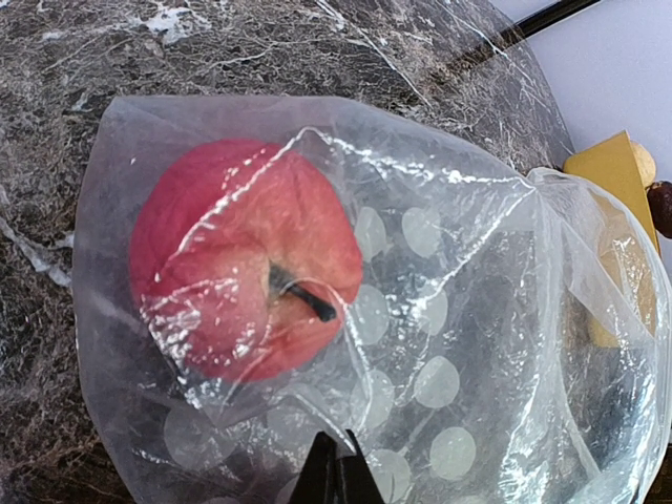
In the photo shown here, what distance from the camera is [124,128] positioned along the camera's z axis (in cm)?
12.0

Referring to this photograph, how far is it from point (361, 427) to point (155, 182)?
13.8cm

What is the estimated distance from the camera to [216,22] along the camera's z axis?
15.3cm

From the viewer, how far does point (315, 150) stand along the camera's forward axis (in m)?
0.171

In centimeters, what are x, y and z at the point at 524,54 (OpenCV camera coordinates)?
(35.5, -35.8, 51.2)

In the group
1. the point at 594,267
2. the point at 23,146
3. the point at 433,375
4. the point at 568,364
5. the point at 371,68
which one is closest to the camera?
the point at 23,146

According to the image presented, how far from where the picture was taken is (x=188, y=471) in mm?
107

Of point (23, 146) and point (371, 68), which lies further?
point (371, 68)

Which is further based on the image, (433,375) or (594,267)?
(594,267)

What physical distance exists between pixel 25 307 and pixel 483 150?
32.2 centimetres

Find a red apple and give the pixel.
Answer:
(248,257)

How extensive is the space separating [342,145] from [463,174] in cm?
10.9

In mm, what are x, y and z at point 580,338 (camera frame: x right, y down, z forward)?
(248, 83, 286)

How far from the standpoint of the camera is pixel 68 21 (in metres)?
0.107

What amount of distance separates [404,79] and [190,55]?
0.157 metres

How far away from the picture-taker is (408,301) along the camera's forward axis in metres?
0.189

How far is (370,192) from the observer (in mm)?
187

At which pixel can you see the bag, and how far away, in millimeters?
[473,315], 218 millimeters

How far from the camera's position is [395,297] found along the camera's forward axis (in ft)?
0.604
